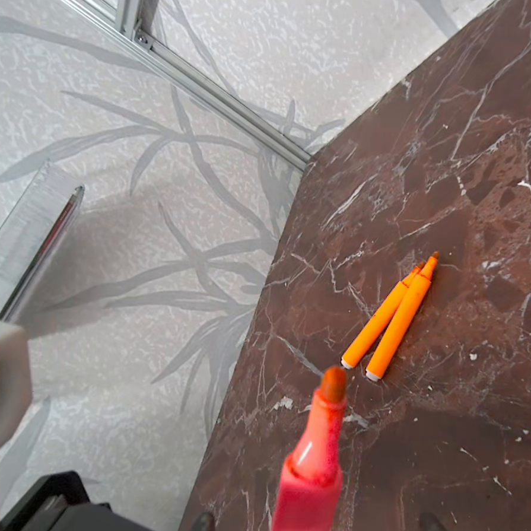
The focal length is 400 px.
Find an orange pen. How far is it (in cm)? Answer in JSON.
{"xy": [397, 329], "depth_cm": 35.8}
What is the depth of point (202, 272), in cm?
75.7
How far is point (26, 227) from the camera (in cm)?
53.3
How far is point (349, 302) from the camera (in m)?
0.47
